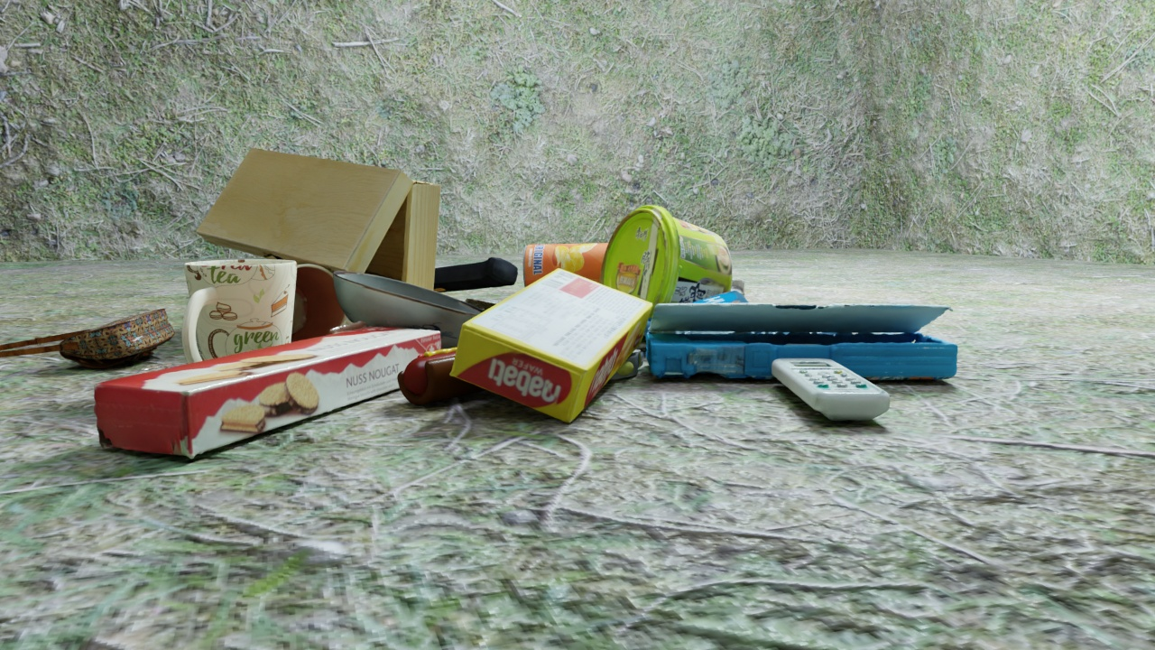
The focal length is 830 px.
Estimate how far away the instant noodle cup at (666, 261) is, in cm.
92.1
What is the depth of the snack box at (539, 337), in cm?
62.8
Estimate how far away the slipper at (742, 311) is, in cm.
80.5
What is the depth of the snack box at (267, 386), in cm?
58.5
